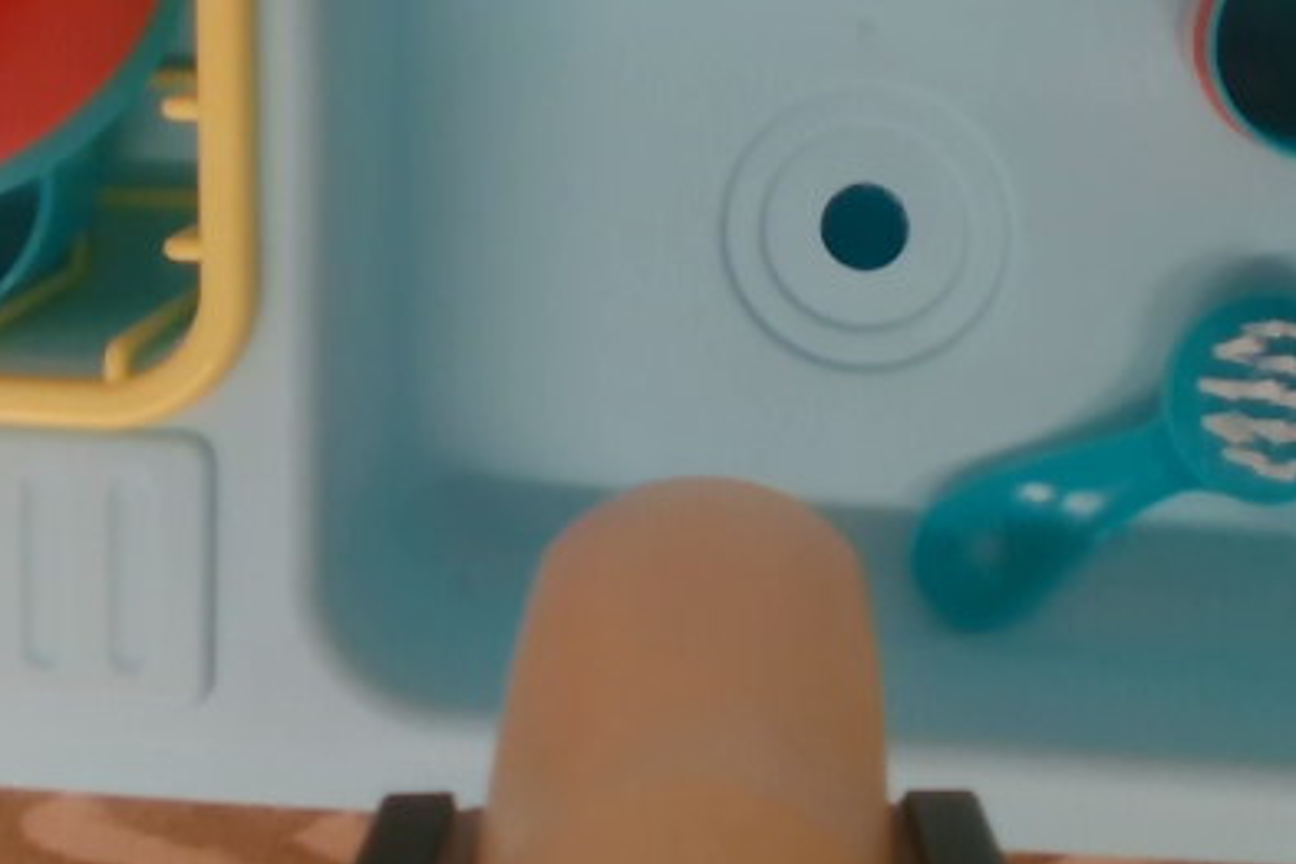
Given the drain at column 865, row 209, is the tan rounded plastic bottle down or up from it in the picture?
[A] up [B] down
B
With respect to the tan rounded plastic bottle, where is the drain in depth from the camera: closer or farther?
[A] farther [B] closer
A
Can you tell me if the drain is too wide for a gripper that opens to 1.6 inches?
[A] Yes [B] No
A
